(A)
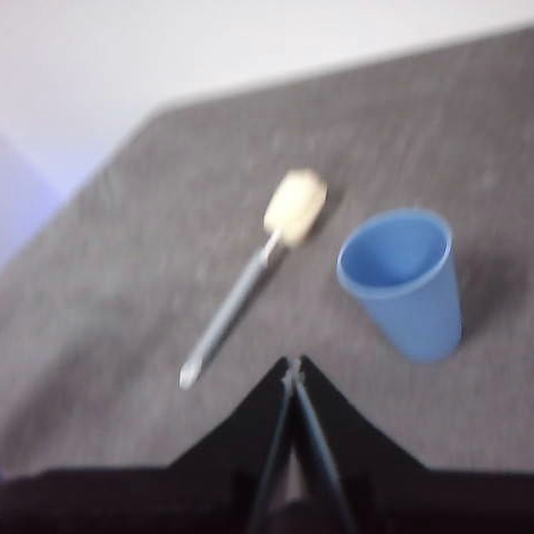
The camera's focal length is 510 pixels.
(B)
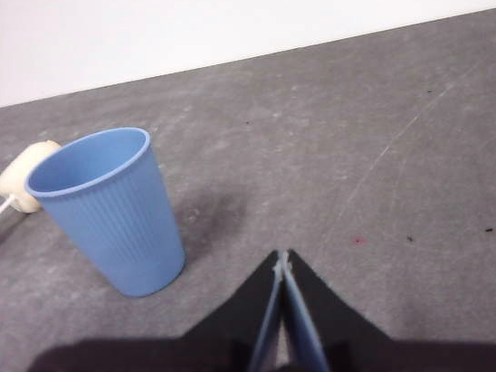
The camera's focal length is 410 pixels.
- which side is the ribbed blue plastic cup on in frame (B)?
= left
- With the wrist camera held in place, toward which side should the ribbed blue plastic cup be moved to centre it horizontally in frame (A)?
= left
